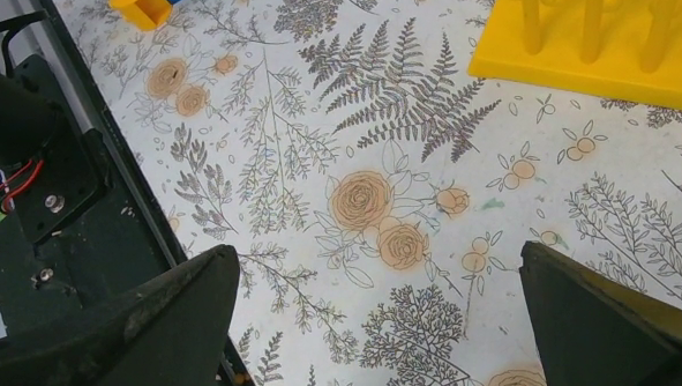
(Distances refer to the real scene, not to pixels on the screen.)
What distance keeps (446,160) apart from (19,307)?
31.7 centimetres

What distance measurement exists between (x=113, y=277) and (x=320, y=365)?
167 millimetres

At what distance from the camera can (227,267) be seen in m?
0.141

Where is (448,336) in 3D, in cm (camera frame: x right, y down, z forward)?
(5.6, 7.5, 25.7)

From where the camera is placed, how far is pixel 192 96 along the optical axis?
1.312ft

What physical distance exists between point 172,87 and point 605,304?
387mm

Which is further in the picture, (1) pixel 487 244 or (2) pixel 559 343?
(1) pixel 487 244

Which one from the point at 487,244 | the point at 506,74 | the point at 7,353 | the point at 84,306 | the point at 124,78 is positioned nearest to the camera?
the point at 7,353

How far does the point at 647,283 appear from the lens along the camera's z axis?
231 millimetres

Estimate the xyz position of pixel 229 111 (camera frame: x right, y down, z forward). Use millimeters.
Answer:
(-82, -61, 379)

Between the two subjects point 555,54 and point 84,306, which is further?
point 84,306

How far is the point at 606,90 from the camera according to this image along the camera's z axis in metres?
0.270

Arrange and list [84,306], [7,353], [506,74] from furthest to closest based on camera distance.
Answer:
1. [84,306]
2. [506,74]
3. [7,353]

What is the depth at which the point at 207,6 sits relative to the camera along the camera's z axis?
43.9 cm

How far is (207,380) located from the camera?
125mm

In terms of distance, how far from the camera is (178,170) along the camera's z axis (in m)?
0.374

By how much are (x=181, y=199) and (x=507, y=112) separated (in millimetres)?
229

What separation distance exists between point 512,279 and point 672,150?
0.358ft

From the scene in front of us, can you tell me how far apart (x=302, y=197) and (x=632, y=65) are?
20.9 centimetres

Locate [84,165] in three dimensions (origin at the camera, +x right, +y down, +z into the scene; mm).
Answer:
(-196, -21, 398)

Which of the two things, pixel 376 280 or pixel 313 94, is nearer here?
pixel 376 280

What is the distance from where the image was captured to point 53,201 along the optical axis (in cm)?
38.9

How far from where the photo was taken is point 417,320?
0.267 m
